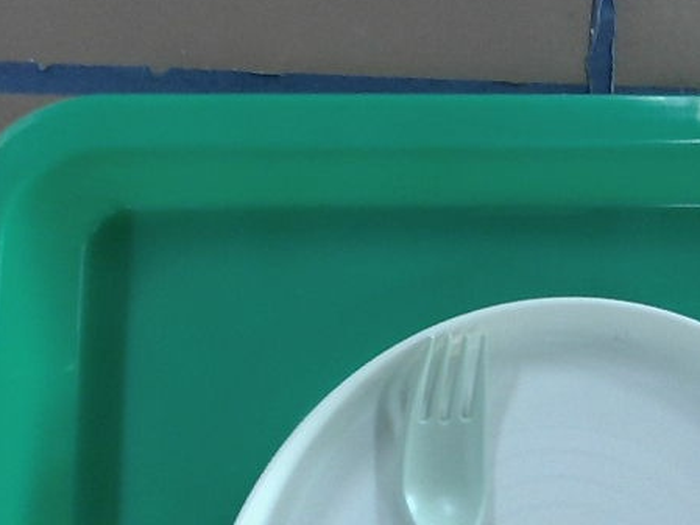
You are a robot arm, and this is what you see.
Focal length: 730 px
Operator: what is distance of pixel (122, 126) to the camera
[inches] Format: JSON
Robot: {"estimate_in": 7.2}
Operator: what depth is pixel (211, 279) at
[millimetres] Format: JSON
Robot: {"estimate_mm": 207}
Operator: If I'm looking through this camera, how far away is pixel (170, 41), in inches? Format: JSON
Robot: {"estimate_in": 8.5}
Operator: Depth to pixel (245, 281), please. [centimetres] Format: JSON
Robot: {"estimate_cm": 20.7}
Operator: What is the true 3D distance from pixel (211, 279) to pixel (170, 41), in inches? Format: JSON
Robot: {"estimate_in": 2.9}
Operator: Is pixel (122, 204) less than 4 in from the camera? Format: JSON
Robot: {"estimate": false}
